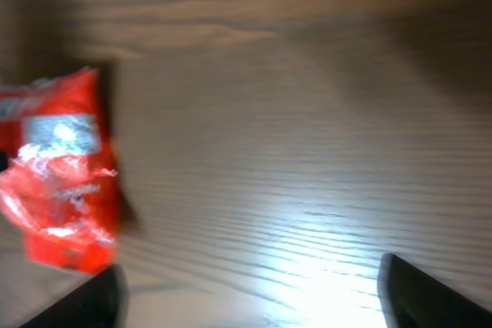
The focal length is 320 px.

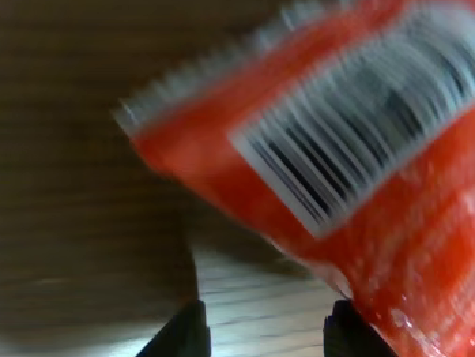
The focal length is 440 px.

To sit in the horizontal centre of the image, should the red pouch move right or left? Left
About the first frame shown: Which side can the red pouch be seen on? Left
